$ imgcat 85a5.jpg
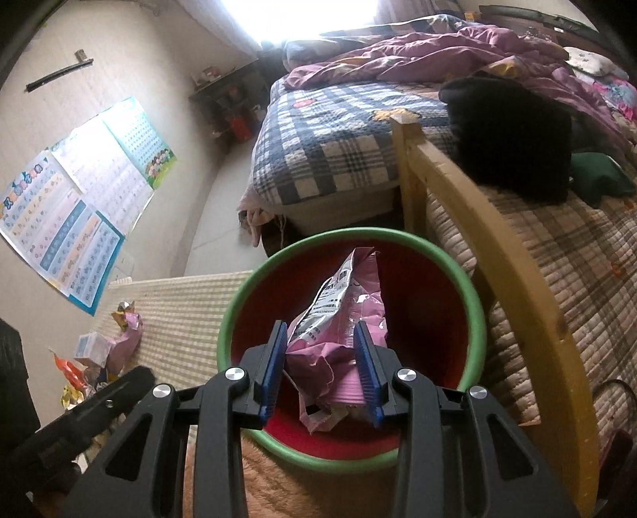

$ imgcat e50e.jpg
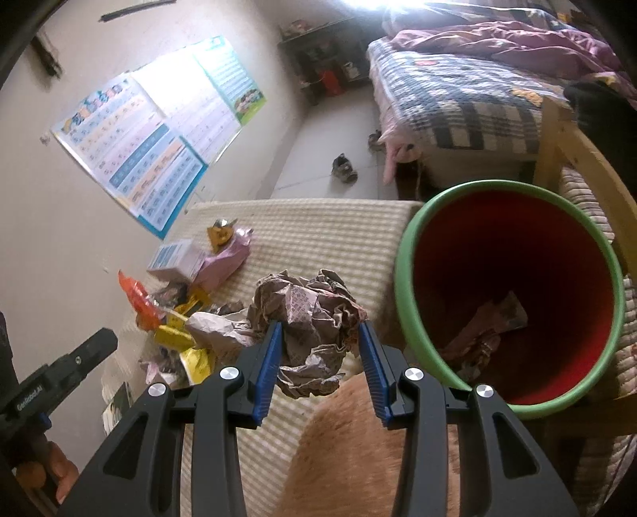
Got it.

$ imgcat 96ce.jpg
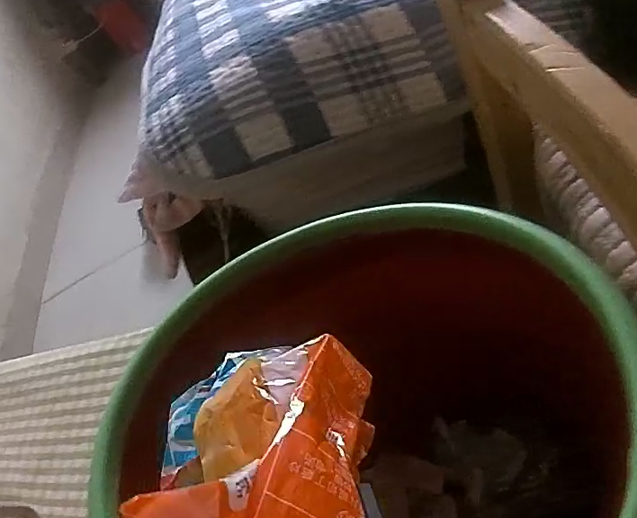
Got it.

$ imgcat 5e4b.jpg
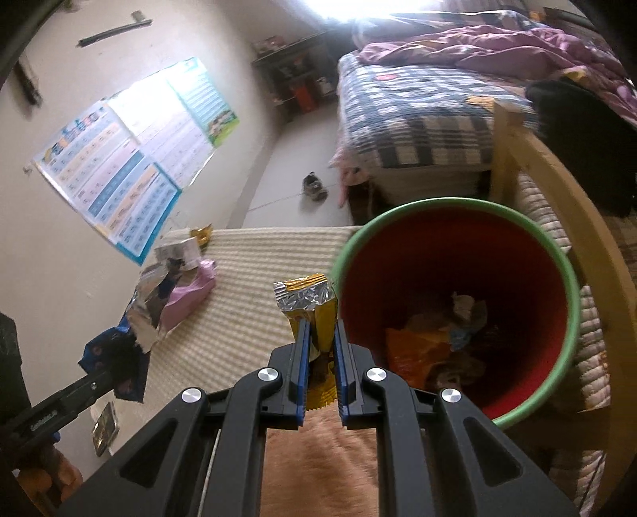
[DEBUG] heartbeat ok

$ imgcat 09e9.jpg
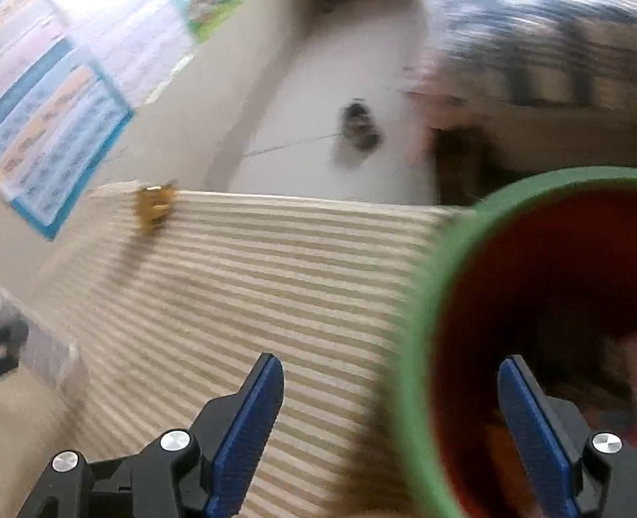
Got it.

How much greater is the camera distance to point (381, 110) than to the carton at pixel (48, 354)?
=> 83.0 centimeters
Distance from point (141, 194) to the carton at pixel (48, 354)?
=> 18.7 centimeters
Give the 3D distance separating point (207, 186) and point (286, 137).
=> 30.4 centimeters
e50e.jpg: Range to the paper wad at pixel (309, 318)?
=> 11.7 centimeters
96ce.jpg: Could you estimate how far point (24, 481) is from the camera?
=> 30.5 centimeters
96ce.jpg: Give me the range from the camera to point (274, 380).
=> 12.3 centimeters
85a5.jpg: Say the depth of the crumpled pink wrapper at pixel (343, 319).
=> 14.3 centimeters
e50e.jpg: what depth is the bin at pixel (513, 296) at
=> 31.3 centimeters
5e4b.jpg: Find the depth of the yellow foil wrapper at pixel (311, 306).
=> 10.8 centimeters
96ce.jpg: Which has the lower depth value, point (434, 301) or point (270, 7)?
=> point (434, 301)
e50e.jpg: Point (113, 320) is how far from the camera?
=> 51.8 centimeters
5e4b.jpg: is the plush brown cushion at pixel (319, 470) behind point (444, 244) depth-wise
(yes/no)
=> no
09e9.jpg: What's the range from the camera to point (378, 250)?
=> 26.8 centimeters
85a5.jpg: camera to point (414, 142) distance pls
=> 25.1 centimeters
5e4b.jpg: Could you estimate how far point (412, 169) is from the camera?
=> 34.9 centimeters
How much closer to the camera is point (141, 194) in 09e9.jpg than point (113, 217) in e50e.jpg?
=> 15.1 centimeters
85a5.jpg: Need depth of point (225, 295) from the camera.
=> 31.7 centimeters
